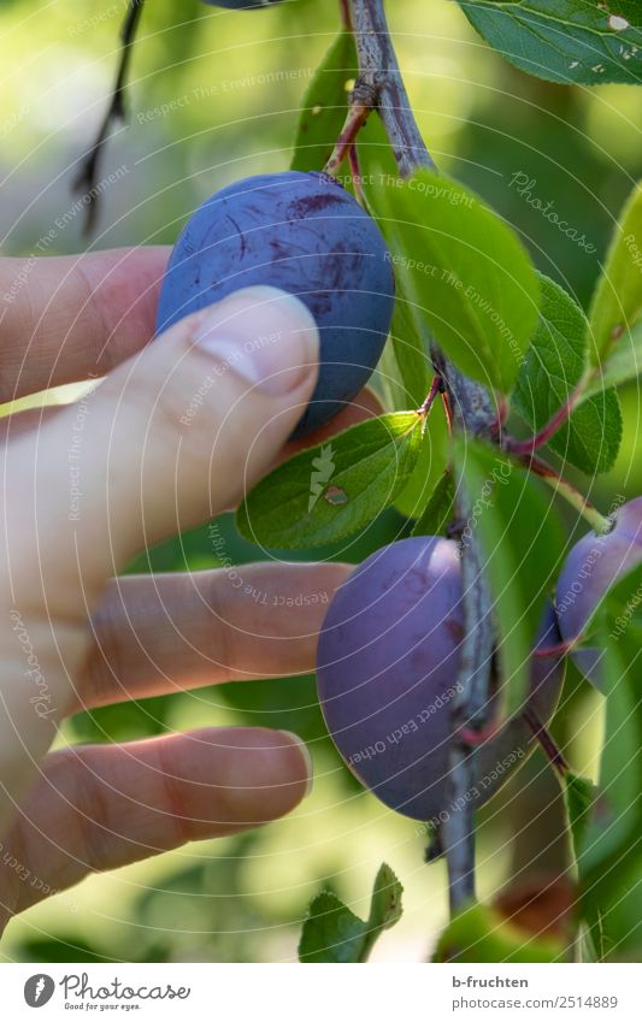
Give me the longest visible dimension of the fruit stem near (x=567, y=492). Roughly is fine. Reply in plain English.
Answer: I make the fruit stem near (x=567, y=492) about 0.02 meters.
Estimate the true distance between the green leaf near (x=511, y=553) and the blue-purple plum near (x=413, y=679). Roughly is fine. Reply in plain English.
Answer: Somewhere around 0.03 meters.
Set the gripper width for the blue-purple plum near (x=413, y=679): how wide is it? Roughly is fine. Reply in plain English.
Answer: I'd say 0.04 meters.
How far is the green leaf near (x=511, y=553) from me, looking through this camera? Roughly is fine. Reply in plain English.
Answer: I'd say 0.23 meters.
